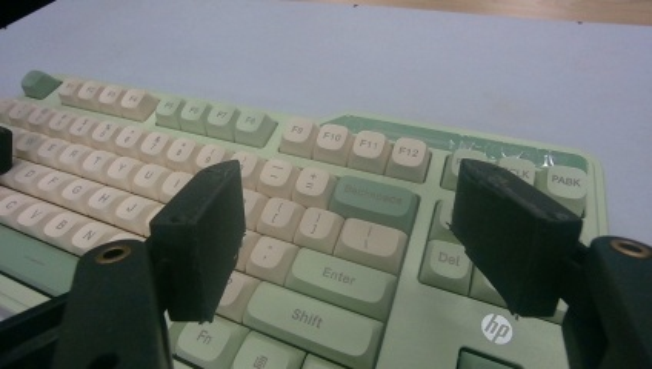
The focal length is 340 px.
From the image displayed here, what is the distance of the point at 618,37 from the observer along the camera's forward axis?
0.260m

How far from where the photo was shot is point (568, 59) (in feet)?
0.818

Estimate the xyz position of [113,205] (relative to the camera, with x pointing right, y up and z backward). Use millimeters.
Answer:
(-104, -10, -163)

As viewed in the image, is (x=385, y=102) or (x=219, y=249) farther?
(x=385, y=102)

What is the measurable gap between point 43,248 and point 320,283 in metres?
0.131

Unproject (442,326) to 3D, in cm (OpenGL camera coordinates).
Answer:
(4.2, -5.1, -11.9)

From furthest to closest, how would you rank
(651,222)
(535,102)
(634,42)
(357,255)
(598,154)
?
(634,42) → (535,102) → (598,154) → (651,222) → (357,255)

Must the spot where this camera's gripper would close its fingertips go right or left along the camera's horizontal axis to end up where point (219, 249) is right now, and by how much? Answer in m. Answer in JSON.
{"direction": "left", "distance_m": 0.034}

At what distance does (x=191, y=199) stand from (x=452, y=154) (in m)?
0.116

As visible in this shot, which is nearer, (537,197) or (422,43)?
(537,197)

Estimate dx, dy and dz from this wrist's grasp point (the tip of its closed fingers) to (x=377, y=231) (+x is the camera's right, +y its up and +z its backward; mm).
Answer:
(12, -13, -24)

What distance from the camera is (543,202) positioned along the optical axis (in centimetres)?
7.4

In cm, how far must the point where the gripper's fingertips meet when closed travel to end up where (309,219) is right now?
3.7

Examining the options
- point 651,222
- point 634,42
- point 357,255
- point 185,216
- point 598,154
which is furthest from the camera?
point 634,42

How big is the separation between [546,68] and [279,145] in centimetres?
21.0

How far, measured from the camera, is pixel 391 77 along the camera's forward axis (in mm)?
258

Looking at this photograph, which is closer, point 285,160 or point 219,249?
point 219,249

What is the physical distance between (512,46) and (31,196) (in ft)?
1.126

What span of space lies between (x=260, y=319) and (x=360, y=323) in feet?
0.118

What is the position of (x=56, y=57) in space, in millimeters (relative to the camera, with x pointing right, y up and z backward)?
(-273, 128, -336)

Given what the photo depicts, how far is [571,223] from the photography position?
67 mm

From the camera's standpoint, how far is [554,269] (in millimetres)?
71

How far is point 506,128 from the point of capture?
212mm

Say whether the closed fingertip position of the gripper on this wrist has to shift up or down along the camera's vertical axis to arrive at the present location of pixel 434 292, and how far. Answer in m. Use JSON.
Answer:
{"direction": "down", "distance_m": 0.034}

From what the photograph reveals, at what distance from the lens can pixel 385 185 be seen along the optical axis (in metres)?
0.147

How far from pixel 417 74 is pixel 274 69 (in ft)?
0.383

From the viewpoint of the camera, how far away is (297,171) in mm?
161
